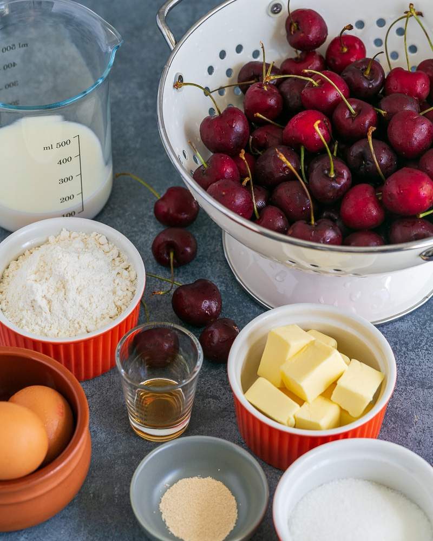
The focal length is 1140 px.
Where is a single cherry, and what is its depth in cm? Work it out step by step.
Pixel: (197, 302)
Edge pixels: (171, 304), (222, 301)
Size in pixels = √((222 - 171)² + (304 - 301)²) = 51 px
True size ≈ 2.9 cm
Distance = focal length × true size / size in pixels = 1140 × 2.9 / 51 = 64.8 cm
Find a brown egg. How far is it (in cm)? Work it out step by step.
Pixel: (48, 415)
Edge pixels: (32, 385), (65, 446)
Size in pixels = √((65 - 32)² + (446 - 385)²) = 69 px
True size ≈ 3.5 cm
Distance = focal length × true size / size in pixels = 1140 × 3.5 / 69 = 57.8 cm
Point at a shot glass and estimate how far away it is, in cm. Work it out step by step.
Pixel: (159, 378)
Edge pixels: (159, 323), (159, 441)
Size in pixels = 441 - 323 = 118 px
True size ≈ 6.4 cm
Distance = focal length × true size / size in pixels = 1140 × 6.4 / 118 = 61.8 cm
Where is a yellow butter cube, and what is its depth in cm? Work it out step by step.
Pixel: (313, 370)
Edge pixels: (287, 387), (339, 353)
Size in pixels = √((339 - 287)² + (387 - 353)²) = 62 px
True size ≈ 3.2 cm
Distance = focal length × true size / size in pixels = 1140 × 3.2 / 62 = 58.8 cm
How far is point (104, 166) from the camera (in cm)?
72.0
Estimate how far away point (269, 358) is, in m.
0.599
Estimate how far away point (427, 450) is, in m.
0.616
